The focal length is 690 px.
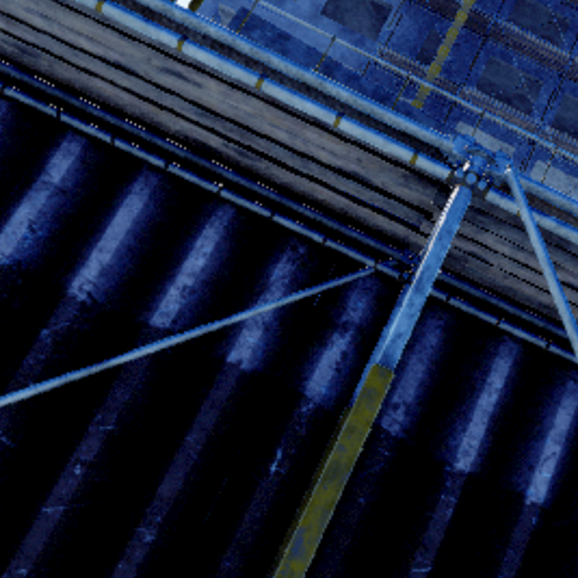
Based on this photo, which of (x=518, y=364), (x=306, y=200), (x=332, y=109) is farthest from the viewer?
(x=306, y=200)

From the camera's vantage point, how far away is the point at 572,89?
31.5 metres

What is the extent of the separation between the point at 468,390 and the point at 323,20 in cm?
3111

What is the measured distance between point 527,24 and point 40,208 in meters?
36.4

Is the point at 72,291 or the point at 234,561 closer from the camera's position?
the point at 234,561

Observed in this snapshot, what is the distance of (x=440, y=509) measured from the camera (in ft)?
13.2

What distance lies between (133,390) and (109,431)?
0.26 m

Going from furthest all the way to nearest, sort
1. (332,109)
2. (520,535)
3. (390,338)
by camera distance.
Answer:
(520,535), (332,109), (390,338)

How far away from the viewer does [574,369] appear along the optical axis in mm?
4226

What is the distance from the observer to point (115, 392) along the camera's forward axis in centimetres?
426

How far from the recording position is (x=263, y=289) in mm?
4419

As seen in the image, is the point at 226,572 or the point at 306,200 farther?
the point at 306,200

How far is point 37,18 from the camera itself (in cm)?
389

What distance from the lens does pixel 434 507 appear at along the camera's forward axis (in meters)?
4.04

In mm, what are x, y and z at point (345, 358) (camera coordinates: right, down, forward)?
(372, 431, 4305)

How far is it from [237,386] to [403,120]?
2.04 m

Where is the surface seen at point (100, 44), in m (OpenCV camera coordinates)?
(-0.90, -1.23, 3.81)

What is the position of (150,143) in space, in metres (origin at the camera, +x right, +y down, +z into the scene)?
(-0.83, -0.93, 4.76)

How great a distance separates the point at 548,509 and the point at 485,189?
234 cm

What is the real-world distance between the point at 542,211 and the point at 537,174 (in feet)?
105

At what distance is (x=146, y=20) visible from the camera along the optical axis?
3.02 m

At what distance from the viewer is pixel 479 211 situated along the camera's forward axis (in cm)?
333
